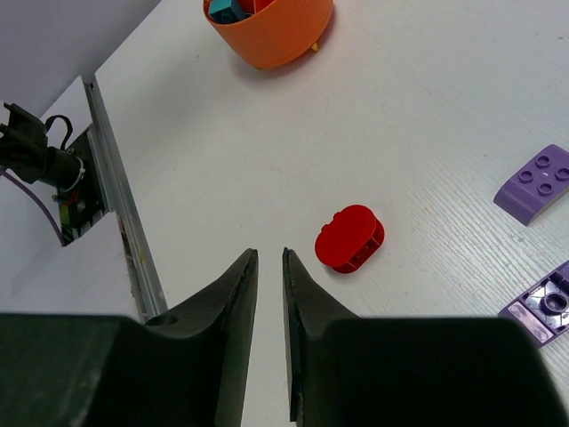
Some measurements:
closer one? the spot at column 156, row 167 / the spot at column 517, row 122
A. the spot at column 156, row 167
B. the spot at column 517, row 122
B
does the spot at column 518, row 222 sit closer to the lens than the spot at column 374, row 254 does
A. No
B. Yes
B
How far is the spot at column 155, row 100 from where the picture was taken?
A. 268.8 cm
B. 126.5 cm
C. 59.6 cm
C
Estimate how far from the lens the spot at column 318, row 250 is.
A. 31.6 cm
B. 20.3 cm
A
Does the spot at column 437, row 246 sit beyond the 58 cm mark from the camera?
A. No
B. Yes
A
